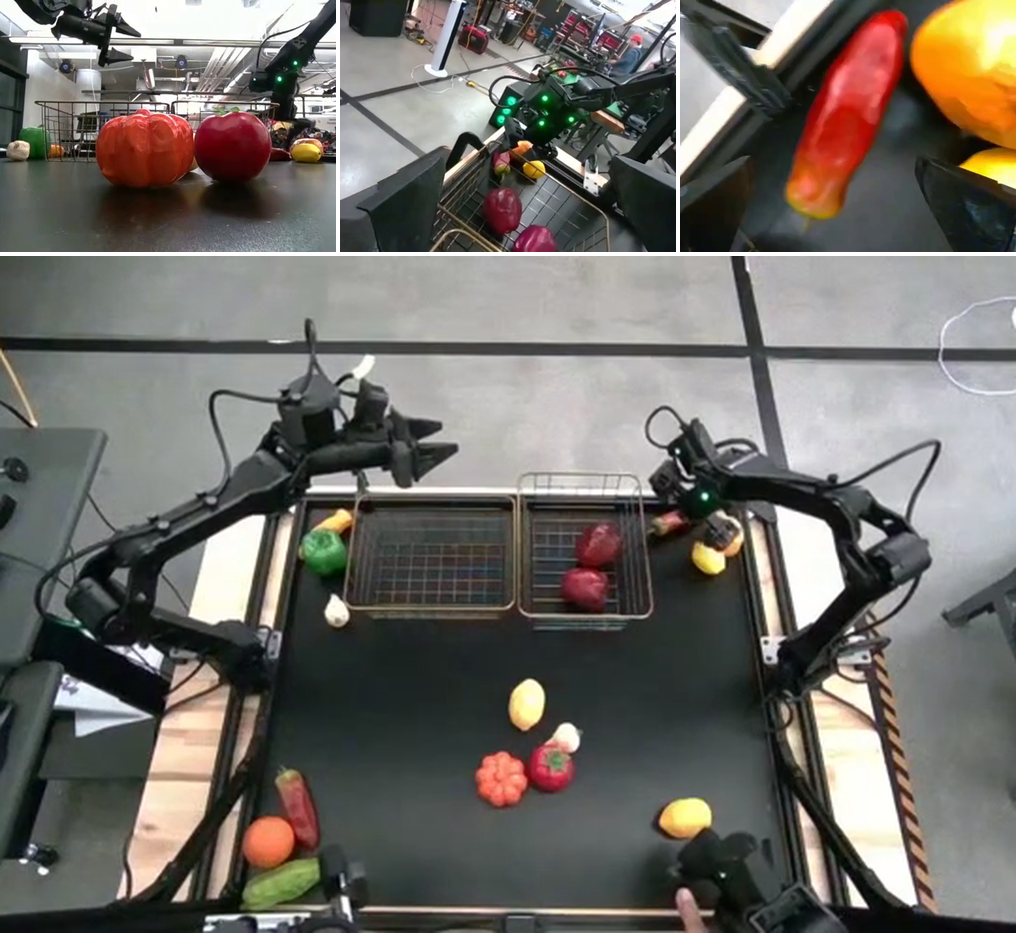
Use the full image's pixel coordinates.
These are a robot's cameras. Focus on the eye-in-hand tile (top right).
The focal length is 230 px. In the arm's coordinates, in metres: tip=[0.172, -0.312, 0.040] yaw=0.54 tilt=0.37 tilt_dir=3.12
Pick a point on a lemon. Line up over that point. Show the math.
Lemon: pixel (1002, 168)
Spot straight below the gripper: (846, 155)
Gap right in the image ~ 0.071 m
Gap up in the image ~ 0.002 m
Image right, in the arm's axes = (cos(yaw), sin(yaw)) = (cos(0.54), sin(0.54)) = (0.858, 0.514)
Image up, in the arm's axes = (-sin(yaw), cos(yaw)) = (-0.514, 0.858)
Move = gap right * image right + gap up * image up = 0.071 * (0.858, 0.514) + 0.002 * (-0.514, 0.858) = (0.060, 0.038) m
Target = tip + move = (0.172, -0.312) + (0.060, 0.038) = (0.232, -0.274) m
Distance to move = sqrt(0.060**2 + 0.038**2) = 0.071 m
Lined up to begin with (within 0.02 m)? 0.071 >= 0.02, so no
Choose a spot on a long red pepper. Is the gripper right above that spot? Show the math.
Long red pepper: pixel (848, 111)
Spot straight below the gripper: (846, 155)
Gap right in the image ~ 0.001 m
Gap up in the image ~ 0.024 m
Image right, in the arm's axes = (cos(yaw), sin(yaw)) = (cos(0.54), sin(0.54)) = (0.858, 0.514)
Image up, in the arm's axes = (-sin(yaw), cos(yaw)) = (-0.514, 0.858)
Move = gap right * image right + gap up * image up = 0.001 * (0.858, 0.514) + 0.024 * (-0.514, 0.858) = (-0.011, 0.021) m
Target = tip + move = (0.172, -0.312) + (-0.011, 0.021) = (0.161, -0.291) m
Distance to move = sqrt((-0.011)**2 + 0.021**2) = 0.024 m
Lined up (within 0.02 m)? 0.024 >= 0.02, so no
